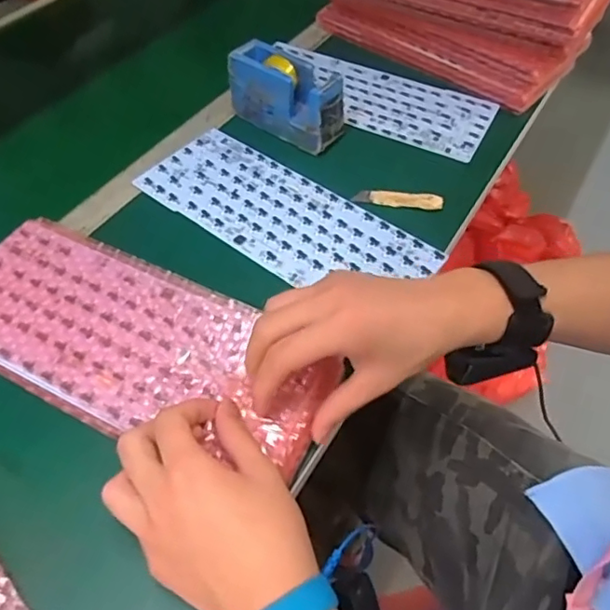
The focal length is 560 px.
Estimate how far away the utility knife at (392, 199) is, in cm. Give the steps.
Opposite edges: (354, 195), (443, 203)
Real span parallel to the image plane ~ 9.2 cm
Span in pixels = sqrt((443 - 354)**2 + (203 - 195)**2) = 89 px
Depth = focal length * real span / span in pixels = 560 * 9.2 / 89 = 57.9 cm
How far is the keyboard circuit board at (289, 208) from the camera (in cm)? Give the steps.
Opposite edges: (184, 145), (423, 277)
Real span parallel to the image plane ~ 27.4 cm
Span in pixels = sqrt((423 - 184)**2 + (277 - 145)**2) = 273 px
Depth = focal length * real span / span in pixels = 560 * 27.4 / 273 = 56.2 cm
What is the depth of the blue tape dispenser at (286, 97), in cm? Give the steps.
Opposite edges: (227, 62), (345, 124)
Real span parallel to the image plane ~ 15.0 cm
Span in pixels = sqrt((345 - 227)**2 + (124 - 62)**2) = 133 px
Depth = focal length * real span / span in pixels = 560 * 15.0 / 133 = 63.2 cm
